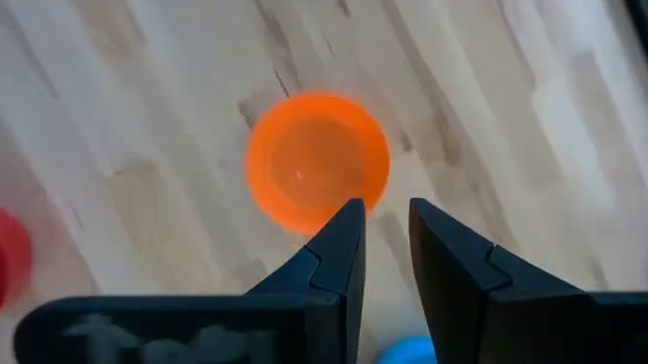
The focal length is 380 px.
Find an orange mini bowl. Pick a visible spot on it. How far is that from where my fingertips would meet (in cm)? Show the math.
Where the fingertips would meet: at (397, 219), depth: about 10.9 cm
Orange mini bowl: at (317, 166), depth: about 34.8 cm
Ahead = object depth - fingertip depth = 34.8 - 10.9 = 23.9 cm
Right of the fingertips: about -5.0 cm
Down from the fingertips: about -0.8 cm
Straight-line distance = sqrt(ahead^2 + right^2 + down^2) = sqrt(23.9^2 + (-5.0)^2 + (-0.8)^2) = 24.4 cm
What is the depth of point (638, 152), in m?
0.400
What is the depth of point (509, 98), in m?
0.377
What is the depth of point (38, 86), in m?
0.316
